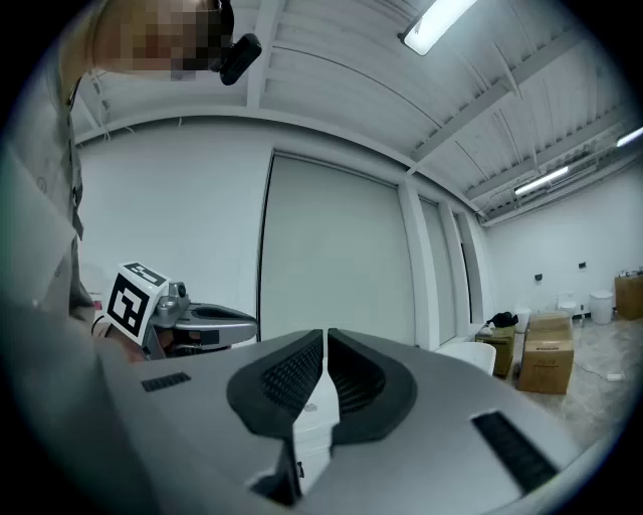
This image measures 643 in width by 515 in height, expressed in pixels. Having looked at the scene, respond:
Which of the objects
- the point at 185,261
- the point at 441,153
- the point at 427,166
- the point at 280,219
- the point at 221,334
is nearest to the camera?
the point at 221,334

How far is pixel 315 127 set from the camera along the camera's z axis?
45.59 inches

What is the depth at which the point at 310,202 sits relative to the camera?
1.27m

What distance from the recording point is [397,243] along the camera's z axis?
158.2 cm

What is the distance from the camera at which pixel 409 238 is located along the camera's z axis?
5.396 ft

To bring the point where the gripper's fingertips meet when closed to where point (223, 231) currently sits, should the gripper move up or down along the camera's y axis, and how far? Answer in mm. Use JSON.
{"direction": "up", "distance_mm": 199}

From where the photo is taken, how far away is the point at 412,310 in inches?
58.41

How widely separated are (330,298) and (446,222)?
2.32 meters

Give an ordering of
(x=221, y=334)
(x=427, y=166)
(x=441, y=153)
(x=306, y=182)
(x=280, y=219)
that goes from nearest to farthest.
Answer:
(x=221, y=334) → (x=280, y=219) → (x=306, y=182) → (x=441, y=153) → (x=427, y=166)

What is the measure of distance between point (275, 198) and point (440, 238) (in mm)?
2356

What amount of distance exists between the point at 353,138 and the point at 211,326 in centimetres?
174.9

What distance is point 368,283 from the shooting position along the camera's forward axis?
1.31 meters

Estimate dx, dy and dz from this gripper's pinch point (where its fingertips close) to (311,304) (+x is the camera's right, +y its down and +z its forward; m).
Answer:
(-0.087, 0.299, 0.964)

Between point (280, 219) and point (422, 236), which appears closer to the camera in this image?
point (280, 219)

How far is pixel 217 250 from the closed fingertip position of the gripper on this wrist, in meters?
0.93

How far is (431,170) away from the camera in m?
1.72

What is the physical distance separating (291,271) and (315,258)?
215 millimetres

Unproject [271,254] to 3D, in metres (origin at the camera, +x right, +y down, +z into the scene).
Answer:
(-0.378, -0.006, 1.043)

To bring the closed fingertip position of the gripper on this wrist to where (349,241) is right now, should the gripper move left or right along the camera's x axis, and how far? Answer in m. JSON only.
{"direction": "right", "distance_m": 0.220}

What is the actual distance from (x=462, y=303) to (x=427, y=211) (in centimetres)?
148.2

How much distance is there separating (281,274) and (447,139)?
7.070ft

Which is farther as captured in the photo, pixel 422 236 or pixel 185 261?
pixel 422 236

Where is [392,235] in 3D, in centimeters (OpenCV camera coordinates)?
(74.0, -22.0, 157.8)

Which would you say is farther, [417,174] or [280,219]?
[417,174]

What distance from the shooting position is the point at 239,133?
1.02m

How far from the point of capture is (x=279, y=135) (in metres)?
1.15

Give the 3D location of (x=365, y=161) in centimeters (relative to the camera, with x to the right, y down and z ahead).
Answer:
(43.3, -101.7, 145.2)
